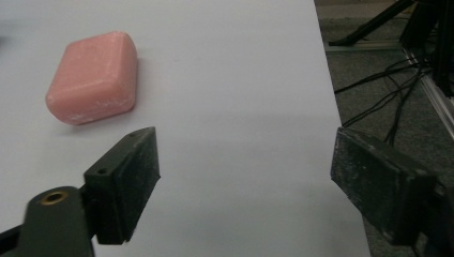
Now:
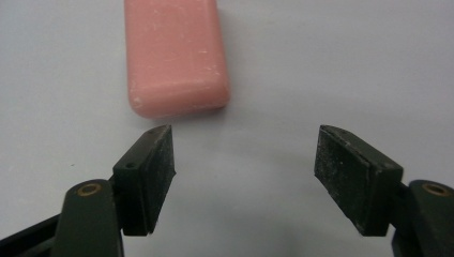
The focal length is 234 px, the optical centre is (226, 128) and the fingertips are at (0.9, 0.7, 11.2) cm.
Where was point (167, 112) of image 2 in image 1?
[77, 112]
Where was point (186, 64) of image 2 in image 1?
[92, 73]
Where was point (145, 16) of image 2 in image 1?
[74, 53]
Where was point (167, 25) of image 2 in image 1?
[87, 55]
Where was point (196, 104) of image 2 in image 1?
[99, 101]
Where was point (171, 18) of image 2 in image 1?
[91, 52]
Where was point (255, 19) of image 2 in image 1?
[165, 60]
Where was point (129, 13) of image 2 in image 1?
[64, 53]
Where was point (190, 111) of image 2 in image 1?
[97, 111]
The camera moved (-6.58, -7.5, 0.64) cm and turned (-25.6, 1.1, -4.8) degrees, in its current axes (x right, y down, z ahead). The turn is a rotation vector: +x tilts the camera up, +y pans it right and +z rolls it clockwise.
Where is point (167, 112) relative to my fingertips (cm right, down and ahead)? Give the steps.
Same point in image 1: (77, 112)
Lens distortion: small
Corrected for the turn = (77, 112) rotated by (25.6, -1.1, 4.8) degrees = (53, -22)
Disparity in y = -22 - 112 = -134 px
Pixels from centre = -22 - 128 = -150 px
Depth = (focal length * move down - pixels from centre * move ahead) / disparity = (234 * (-7.5) - (-150) * 0.64) / (-134) = (-1755 - (-96)) / (-134) = -1659 / (-134) = 12.4 cm
Right of the camera = (x - centre x) * depth / focal length = (167 - 226) * 12.4 / 234 = -3.1 cm
Down from the camera = (y - centre y) * depth / focal length = (112 - 128) * 12.4 / 234 = -0.8 cm
From the fingertips = (right, down, depth) - fingertips = (-3.1, -0.8, 12.4) - (0.9, 0.7, 11.2) = (-4.0, -1.5, 1.2) cm
Between the fingers? no
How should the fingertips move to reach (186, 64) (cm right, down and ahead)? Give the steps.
Same point in image 1: (92, 73)
Lens distortion: small
Corrected for the turn = (92, 73) rotated by (25.6, -1.1, 4.8) degrees = (61, -78)
Disparity in y = -78 - 64 = -142 px
Pixels from centre = -78 - 128 = -206 px
Depth = (focal length * move down - pixels from centre * move ahead) / disparity = (234 * (-7.5) - (-206) * 0.64) / (-142) = (-1755 - (-131.84)) / (-142) = -1623.16 / (-142) = 11.4 cm
Right of the camera = (x - centre x) * depth / focal length = (186 - 226) * 11.4 / 234 = -1.9 cm
Down from the camera = (y - centre y) * depth / focal length = (64 - 128) * 11.4 / 234 = -3.1 cm
From the fingertips = (right, down, depth) - fingertips = (-1.9, -3.1, 11.4) - (0.9, 0.7, 11.2) = (-2.8, -3.8, 0.2) cm
Between the fingers? no
